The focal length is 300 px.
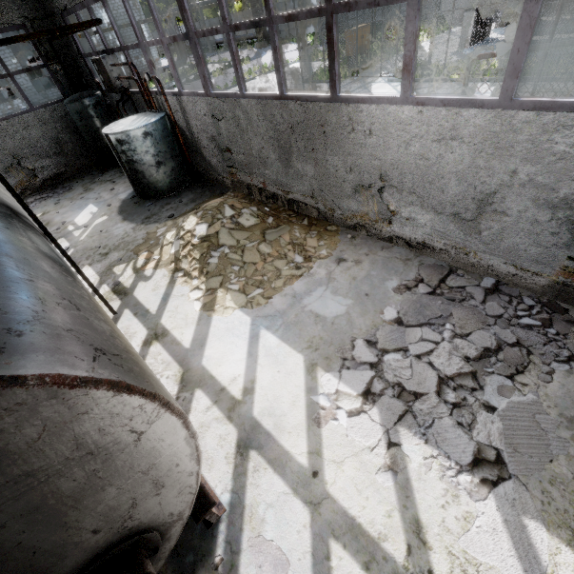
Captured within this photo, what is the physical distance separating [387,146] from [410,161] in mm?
467

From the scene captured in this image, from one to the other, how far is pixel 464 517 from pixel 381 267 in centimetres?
386

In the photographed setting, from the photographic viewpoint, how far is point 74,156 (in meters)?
13.3

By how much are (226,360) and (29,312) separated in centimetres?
328

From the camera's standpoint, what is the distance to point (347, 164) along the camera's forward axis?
590 centimetres

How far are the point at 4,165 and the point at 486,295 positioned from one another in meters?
16.8

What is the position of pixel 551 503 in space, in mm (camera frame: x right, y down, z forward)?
(2632, 2150, 3123)

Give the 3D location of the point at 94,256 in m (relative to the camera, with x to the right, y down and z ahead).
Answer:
(-5.16, -0.82, 8.06)

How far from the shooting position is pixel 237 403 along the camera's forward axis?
174 inches

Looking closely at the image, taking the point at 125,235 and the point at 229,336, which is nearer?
the point at 229,336

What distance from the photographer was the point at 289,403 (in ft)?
14.1

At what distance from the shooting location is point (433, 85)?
14094 mm

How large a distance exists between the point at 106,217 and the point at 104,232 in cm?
105

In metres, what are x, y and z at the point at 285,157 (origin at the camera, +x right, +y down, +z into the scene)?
(-0.05, -3.00, 7.00)

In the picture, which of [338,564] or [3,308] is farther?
[338,564]

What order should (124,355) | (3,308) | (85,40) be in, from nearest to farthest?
(3,308) < (124,355) < (85,40)

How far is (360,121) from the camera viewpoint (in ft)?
17.0

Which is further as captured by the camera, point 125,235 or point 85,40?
point 85,40

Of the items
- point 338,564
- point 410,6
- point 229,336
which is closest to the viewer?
point 338,564

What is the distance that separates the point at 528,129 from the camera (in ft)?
12.3

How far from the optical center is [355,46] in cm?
1858

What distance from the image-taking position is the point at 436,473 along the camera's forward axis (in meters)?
3.45

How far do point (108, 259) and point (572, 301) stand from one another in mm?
9519
